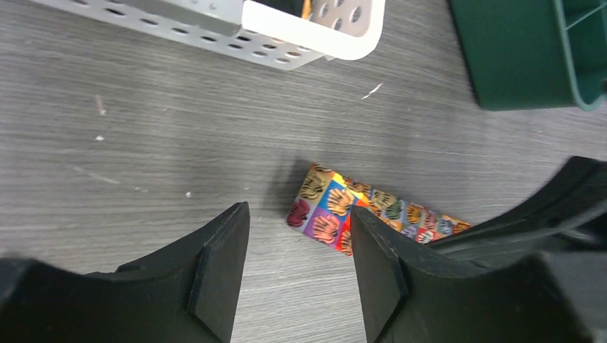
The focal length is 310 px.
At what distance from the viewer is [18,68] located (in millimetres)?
150

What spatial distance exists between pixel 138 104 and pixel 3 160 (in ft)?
0.217

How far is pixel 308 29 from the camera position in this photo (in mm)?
127

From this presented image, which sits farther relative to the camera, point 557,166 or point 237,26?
point 557,166

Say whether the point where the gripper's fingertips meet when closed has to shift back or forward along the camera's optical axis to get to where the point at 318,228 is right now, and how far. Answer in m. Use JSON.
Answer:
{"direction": "forward", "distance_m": 0.038}

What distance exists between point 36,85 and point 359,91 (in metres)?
0.200

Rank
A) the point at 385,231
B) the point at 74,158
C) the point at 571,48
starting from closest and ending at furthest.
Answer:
1. the point at 385,231
2. the point at 74,158
3. the point at 571,48

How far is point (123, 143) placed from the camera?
171 millimetres

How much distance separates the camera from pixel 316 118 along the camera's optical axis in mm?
226

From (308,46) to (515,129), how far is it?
316 millimetres

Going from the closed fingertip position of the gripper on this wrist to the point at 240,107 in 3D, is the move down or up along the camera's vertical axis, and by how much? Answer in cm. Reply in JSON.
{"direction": "up", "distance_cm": 6.0}

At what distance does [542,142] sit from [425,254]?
0.388 m

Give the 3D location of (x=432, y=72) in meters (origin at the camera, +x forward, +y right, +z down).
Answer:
(0.278, 0.117, -0.090)

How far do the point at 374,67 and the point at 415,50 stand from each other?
50 millimetres

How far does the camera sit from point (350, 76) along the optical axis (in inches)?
9.35

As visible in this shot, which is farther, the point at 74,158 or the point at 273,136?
the point at 273,136

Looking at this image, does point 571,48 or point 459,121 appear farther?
point 571,48

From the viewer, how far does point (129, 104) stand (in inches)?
6.75

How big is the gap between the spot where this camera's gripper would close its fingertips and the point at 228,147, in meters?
0.074

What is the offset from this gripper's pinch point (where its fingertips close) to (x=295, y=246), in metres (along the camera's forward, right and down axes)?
(0.074, -0.002, 0.035)

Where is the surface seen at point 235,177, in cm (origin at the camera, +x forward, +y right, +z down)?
(20.1, -4.4, 0.4)

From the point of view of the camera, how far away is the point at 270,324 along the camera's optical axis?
217mm

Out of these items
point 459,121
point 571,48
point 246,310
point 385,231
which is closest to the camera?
point 385,231

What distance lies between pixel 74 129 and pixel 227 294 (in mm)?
126

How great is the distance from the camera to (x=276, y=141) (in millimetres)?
213

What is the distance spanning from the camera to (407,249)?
3.42 inches

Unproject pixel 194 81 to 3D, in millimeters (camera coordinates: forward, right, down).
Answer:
(186, -66, -55)
